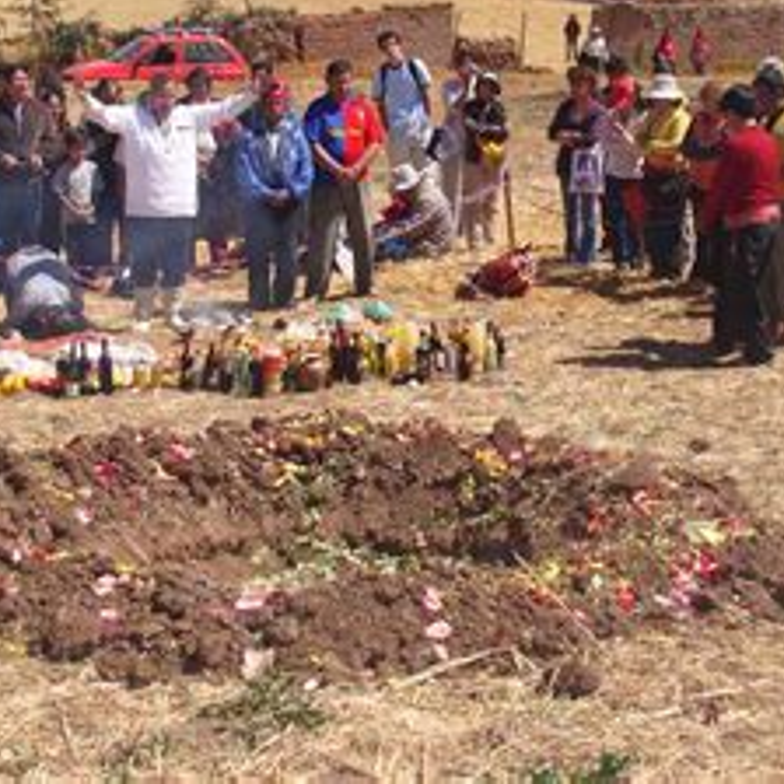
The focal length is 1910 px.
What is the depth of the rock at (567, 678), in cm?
682.4
